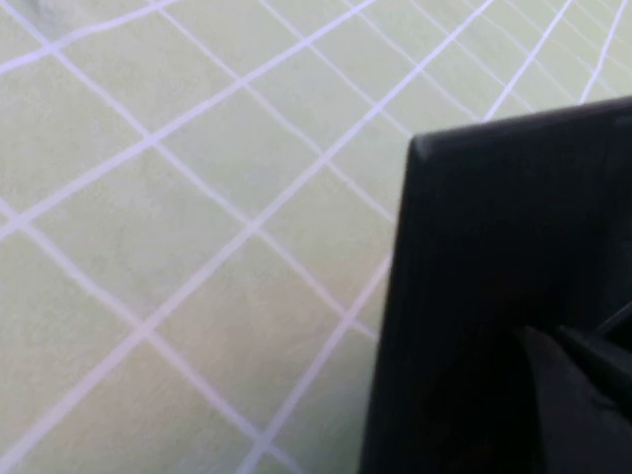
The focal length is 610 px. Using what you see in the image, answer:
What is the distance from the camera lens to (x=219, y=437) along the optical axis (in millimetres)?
142

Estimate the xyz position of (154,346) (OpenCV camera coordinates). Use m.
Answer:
(-0.039, 0.026, 0.146)

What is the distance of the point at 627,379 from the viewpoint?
0.298 ft

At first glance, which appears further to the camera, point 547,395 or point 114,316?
point 114,316

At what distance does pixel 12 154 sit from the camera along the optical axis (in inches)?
6.12

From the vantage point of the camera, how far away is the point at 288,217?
190 millimetres

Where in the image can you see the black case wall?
(478, 277)

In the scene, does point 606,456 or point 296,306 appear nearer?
point 606,456

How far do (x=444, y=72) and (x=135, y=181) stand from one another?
176 mm

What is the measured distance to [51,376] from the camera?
0.131 metres

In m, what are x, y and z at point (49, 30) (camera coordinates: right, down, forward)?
(-0.080, -0.062, 0.184)

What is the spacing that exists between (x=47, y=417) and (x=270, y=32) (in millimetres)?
167

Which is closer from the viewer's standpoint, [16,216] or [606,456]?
[606,456]

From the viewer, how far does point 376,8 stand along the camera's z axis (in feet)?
0.960

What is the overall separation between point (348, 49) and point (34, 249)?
6.43 inches

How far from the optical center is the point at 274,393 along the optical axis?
0.155m

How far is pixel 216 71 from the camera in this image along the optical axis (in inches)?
8.30

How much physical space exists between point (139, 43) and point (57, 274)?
91mm
